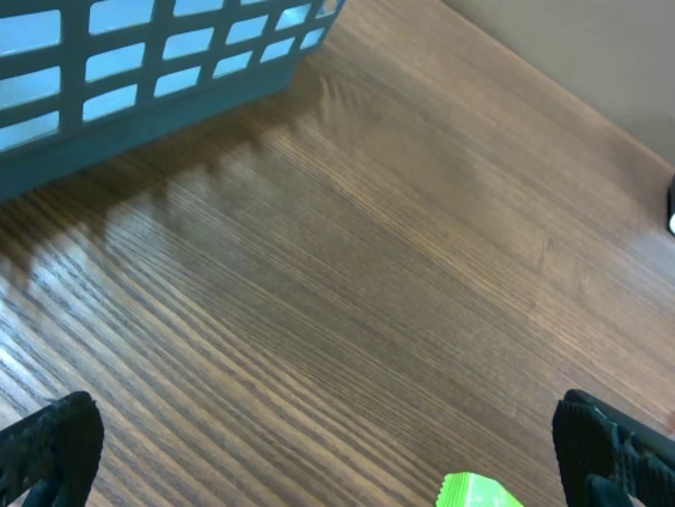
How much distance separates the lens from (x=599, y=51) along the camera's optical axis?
1.705 feet

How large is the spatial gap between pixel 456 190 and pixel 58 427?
0.315 meters

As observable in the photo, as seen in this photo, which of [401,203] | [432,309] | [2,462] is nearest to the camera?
[2,462]

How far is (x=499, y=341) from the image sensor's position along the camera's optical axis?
0.933ft

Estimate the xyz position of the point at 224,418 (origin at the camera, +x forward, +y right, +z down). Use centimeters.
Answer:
(19.7, -4.9, 7.2)

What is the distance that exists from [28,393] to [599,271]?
386 millimetres

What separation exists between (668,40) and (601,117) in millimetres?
95

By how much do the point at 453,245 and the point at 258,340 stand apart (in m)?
0.158

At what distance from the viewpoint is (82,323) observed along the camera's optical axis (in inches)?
7.69

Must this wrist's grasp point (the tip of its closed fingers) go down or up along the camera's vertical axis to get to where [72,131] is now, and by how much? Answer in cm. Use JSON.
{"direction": "up", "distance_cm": 8.7}

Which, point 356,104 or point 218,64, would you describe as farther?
point 356,104

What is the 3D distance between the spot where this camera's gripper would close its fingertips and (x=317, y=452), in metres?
0.123

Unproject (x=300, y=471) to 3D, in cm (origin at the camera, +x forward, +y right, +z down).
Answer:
(19.8, -1.6, 9.5)

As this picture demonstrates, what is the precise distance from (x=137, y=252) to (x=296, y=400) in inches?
4.16

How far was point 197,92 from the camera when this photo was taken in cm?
25.0

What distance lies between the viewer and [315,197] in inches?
11.38

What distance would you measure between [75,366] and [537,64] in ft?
1.901

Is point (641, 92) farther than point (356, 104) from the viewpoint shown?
Yes

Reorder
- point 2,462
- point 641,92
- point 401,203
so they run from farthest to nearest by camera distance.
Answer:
point 641,92
point 401,203
point 2,462

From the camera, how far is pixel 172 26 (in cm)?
18.6

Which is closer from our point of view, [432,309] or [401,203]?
[432,309]

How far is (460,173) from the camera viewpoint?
0.366 meters

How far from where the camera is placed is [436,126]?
1.283 ft

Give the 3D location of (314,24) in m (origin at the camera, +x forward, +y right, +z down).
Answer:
(0.273, -0.014, -0.137)

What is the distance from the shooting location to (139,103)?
0.705ft

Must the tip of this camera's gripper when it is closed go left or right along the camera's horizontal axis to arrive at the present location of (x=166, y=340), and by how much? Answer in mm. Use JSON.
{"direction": "left", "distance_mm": 75}

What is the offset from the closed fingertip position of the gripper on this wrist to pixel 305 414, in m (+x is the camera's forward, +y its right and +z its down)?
(0.117, -0.012, 0.041)
